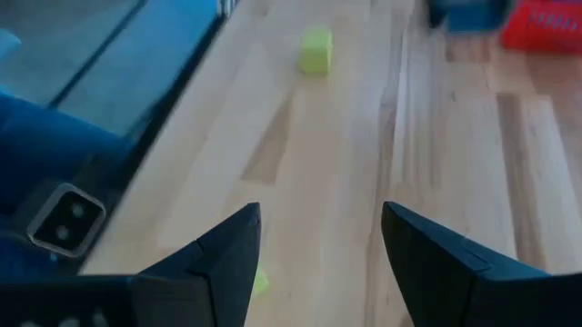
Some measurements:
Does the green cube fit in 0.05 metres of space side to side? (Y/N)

Y.

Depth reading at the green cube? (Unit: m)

0.294

